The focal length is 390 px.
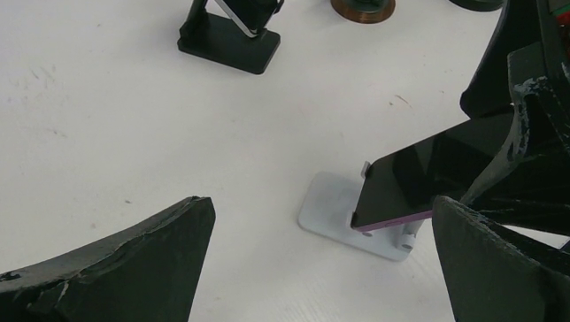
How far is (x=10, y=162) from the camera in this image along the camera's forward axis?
1.355ft

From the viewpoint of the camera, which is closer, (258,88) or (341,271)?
(341,271)

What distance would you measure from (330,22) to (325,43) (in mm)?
42

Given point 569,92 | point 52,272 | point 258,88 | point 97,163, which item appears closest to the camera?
point 52,272

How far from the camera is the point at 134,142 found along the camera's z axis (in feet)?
1.391

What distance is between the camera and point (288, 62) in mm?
484

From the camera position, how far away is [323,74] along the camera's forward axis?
1.555 feet

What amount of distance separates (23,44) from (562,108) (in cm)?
57.1

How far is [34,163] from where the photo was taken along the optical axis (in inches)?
16.22

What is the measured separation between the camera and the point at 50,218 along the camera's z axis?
38.2 cm

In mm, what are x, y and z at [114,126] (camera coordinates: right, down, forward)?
(-183, -38, 435)

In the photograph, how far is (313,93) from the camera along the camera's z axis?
0.459 metres

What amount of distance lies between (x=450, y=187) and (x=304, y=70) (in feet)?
0.930

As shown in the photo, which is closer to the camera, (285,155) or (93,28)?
(285,155)

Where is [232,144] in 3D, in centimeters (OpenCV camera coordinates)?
(-5.6, -1.8, 42.3)

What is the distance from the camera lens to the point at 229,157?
0.415 metres

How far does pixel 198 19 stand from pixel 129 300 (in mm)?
447

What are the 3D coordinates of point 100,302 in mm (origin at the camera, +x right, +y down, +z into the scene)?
(-38, 29, 83)

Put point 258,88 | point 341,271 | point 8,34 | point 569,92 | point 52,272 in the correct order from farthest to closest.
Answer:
point 8,34, point 258,88, point 341,271, point 569,92, point 52,272

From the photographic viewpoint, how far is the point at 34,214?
383 mm

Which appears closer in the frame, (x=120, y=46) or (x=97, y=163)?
(x=97, y=163)

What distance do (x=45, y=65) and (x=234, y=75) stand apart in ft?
0.726

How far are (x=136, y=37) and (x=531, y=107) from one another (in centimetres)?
48.7
